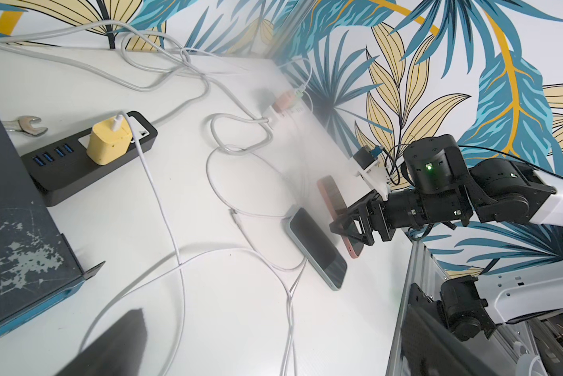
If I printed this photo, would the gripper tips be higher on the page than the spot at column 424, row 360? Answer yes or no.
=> yes
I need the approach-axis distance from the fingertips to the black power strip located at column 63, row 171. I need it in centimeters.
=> around 19.3 centimeters
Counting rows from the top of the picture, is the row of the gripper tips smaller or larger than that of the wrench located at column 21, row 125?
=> larger
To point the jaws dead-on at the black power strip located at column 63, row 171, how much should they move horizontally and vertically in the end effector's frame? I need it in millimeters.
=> 227 millimeters left, then 46 millimeters down
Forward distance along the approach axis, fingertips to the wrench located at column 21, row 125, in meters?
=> around 0.236 meters
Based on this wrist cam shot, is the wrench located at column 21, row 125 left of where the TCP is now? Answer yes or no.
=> yes
